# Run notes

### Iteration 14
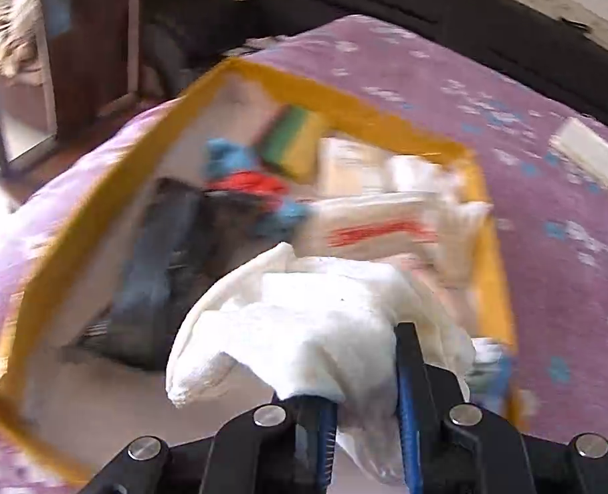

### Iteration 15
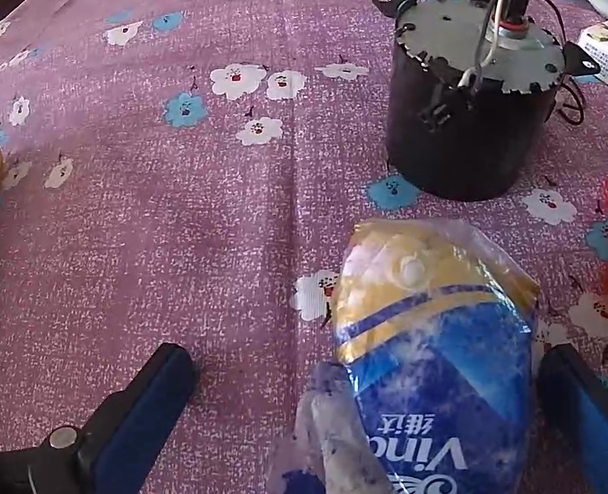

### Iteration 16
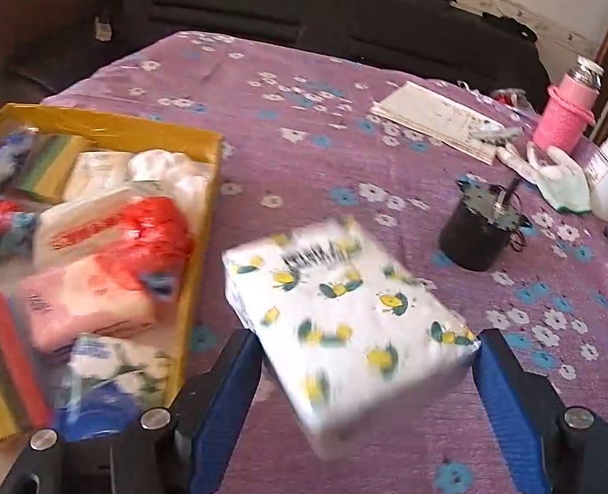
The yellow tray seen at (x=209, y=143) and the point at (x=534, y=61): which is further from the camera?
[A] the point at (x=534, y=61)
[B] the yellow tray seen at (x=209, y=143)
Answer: A
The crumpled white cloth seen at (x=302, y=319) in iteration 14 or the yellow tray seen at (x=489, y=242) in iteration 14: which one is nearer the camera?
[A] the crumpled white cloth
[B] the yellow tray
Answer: A
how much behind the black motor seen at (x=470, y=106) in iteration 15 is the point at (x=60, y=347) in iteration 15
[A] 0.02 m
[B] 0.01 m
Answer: A
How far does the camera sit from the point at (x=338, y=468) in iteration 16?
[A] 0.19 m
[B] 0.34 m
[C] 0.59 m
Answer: A
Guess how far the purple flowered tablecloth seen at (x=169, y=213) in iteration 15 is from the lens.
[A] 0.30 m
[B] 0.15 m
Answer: B
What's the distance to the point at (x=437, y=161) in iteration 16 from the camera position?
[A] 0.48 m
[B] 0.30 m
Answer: A
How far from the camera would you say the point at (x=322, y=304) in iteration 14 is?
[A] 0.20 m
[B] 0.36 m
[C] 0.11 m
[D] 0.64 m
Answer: C
